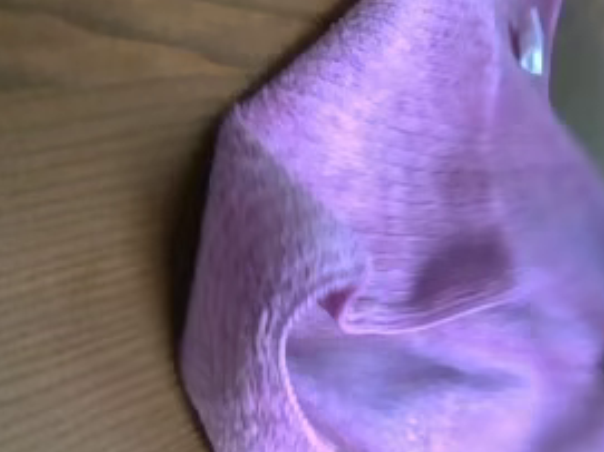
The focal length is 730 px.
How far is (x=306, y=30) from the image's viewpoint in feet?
0.919

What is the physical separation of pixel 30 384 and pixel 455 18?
0.245 meters

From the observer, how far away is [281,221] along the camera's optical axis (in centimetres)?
22.5

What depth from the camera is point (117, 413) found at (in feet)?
0.705

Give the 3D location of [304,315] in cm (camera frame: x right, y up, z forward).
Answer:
(0.0, -3.1, 24.9)

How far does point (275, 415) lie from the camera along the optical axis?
0.748 feet

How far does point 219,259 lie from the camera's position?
0.225m

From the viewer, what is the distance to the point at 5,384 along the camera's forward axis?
188mm

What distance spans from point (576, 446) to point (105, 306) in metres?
0.217

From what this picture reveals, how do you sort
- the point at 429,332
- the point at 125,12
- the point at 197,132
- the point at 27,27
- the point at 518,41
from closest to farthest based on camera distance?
the point at 27,27 → the point at 125,12 → the point at 197,132 → the point at 429,332 → the point at 518,41

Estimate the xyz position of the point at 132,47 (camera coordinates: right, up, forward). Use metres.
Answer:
(-0.052, 0.054, 0.219)

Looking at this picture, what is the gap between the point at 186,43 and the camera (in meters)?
0.235

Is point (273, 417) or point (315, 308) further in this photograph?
point (315, 308)

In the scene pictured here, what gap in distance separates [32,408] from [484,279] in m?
0.194

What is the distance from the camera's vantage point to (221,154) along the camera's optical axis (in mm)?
238

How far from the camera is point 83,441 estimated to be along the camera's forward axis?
20.6 centimetres

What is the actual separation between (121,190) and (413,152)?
14.5cm

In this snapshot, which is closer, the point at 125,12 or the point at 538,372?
the point at 125,12

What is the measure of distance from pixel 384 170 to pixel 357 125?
0.94 inches

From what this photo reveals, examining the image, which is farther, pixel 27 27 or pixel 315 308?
pixel 315 308

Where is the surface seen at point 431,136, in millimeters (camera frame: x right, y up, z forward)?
(56, 39, 326)

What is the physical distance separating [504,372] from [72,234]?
19.4 cm

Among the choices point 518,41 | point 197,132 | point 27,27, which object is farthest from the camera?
point 518,41
